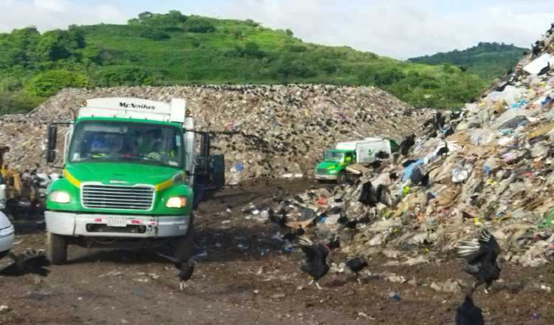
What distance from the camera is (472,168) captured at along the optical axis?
47.1 ft

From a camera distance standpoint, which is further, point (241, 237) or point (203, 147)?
point (241, 237)

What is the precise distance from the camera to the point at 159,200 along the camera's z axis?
11.6 metres

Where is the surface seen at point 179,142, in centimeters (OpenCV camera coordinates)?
(-159, -33, 1270)

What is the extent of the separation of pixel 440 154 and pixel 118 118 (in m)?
6.66

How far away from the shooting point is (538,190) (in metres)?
12.5

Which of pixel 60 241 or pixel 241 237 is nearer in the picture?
pixel 60 241

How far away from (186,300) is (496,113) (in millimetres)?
9849

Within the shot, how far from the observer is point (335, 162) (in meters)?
30.3

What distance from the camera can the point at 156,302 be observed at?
9.45 m

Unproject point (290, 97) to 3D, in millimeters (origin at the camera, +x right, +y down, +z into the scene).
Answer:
(722, -3452, 41281)

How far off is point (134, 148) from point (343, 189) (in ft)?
30.0

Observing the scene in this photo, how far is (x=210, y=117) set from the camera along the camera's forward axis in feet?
128

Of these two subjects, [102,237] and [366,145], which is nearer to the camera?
[102,237]

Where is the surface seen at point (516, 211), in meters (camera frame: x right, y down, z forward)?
(3.76, 0.77, 12.26)

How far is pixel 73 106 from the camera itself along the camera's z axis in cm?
4525

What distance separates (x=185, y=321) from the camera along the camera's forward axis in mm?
8352

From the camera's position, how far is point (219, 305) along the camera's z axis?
9320mm

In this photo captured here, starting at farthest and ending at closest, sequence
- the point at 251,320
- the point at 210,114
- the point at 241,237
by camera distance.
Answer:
the point at 210,114
the point at 241,237
the point at 251,320

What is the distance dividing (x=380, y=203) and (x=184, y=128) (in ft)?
14.2

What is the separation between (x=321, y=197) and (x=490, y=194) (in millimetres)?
7786

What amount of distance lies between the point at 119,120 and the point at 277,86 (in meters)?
30.2

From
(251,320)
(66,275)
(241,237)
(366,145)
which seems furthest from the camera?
(366,145)
